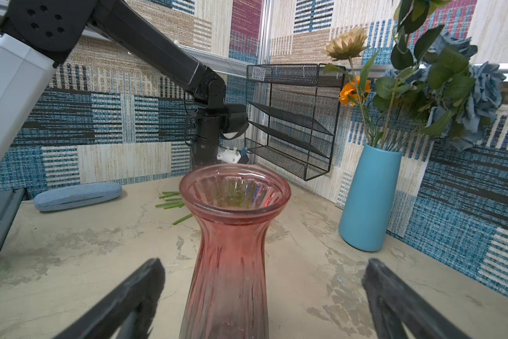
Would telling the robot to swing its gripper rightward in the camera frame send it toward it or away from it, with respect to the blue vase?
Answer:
Toward it.
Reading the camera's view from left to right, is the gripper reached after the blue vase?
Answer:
No.
